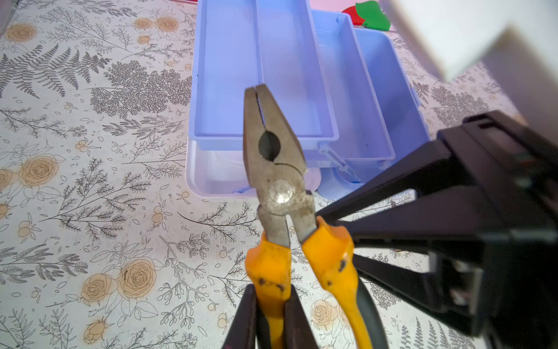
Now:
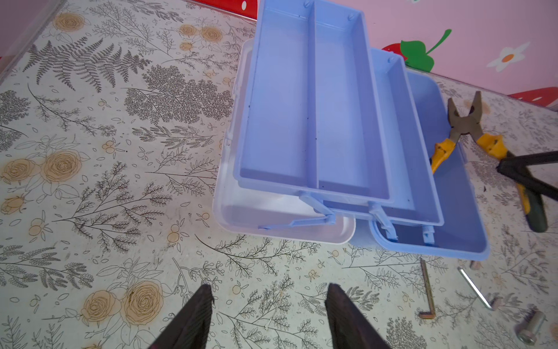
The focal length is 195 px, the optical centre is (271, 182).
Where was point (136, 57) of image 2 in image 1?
[95, 57]
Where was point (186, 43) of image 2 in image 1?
[143, 36]
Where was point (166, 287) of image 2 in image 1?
[157, 262]
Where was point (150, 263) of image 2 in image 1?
[139, 244]
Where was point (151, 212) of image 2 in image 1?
[132, 198]
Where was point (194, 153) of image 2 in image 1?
[166, 139]
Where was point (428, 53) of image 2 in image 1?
[383, 11]
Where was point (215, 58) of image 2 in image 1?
[174, 46]
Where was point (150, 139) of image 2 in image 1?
[122, 133]
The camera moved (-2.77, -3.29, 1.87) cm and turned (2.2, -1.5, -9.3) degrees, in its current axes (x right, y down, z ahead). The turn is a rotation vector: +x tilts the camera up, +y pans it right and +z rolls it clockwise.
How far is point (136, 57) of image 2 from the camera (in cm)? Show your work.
Same point in image 1: (95, 57)
Lens distortion: small, but non-square pixels can throw off triangulation
Depth ≈ 31.1 cm
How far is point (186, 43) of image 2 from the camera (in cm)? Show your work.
Same point in image 1: (143, 36)
Lens distortion: small, but non-square pixels can throw off triangulation
Depth ≈ 34.2 cm
